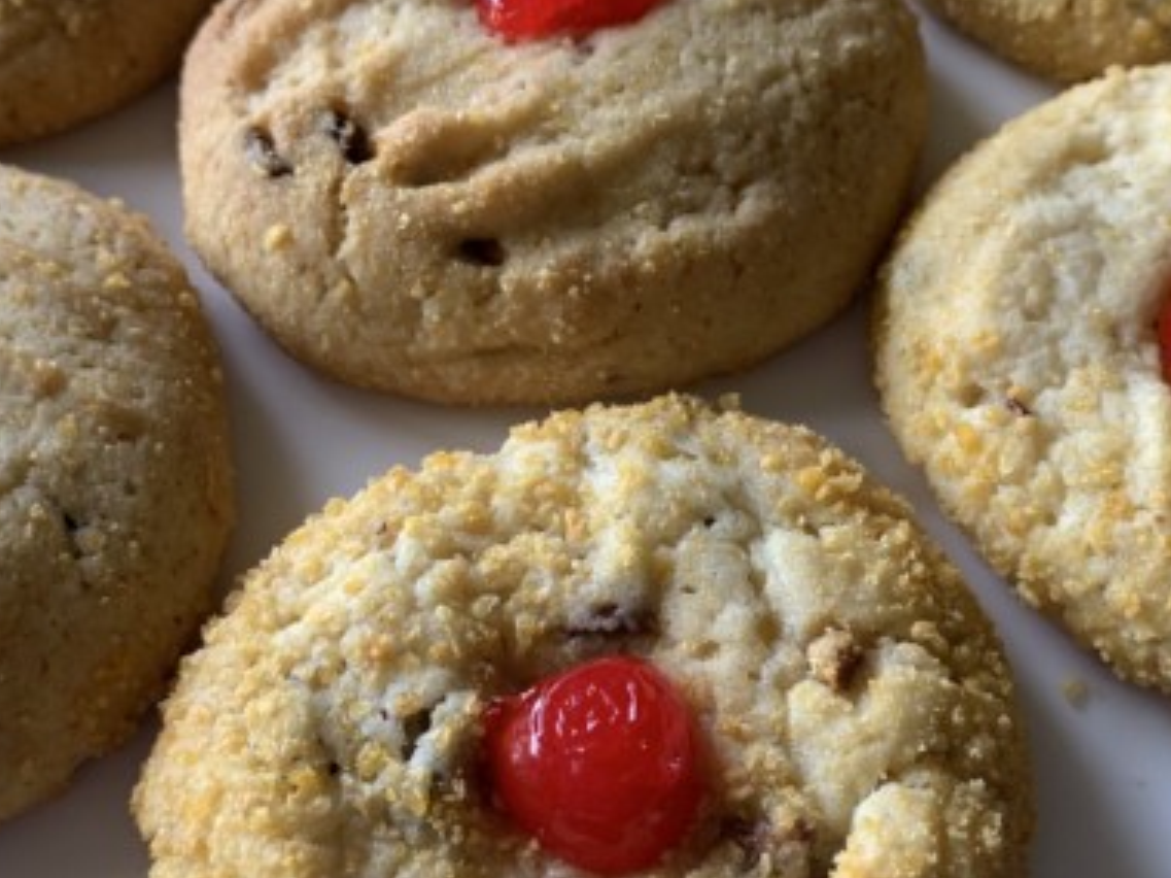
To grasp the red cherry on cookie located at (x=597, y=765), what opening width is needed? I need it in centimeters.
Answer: 1.9 centimeters
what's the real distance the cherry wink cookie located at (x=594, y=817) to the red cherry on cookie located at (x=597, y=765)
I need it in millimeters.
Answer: 4 millimeters
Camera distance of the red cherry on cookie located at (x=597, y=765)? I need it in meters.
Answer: 0.281 meters
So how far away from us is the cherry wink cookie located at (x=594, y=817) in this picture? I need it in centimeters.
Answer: 28.1 centimeters
